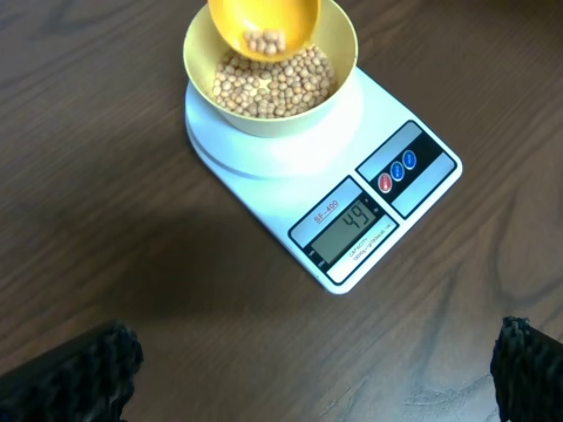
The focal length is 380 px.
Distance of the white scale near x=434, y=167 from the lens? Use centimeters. 29.4 cm
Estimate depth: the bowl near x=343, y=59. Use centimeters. 28.0 cm
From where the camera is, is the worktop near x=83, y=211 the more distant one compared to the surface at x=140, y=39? No
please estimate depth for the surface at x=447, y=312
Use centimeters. 27.3 cm
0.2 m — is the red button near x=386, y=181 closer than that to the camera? No
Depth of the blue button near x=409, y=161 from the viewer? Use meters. 0.295 m
